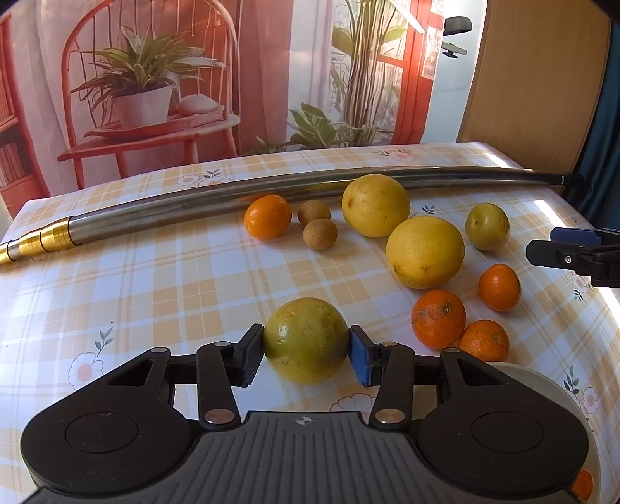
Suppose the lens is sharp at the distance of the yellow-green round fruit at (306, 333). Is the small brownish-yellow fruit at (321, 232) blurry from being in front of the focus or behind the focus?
behind the focus
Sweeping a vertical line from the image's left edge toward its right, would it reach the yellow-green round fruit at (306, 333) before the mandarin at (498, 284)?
yes
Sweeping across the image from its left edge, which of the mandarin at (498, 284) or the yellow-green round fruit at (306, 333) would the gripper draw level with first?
the yellow-green round fruit
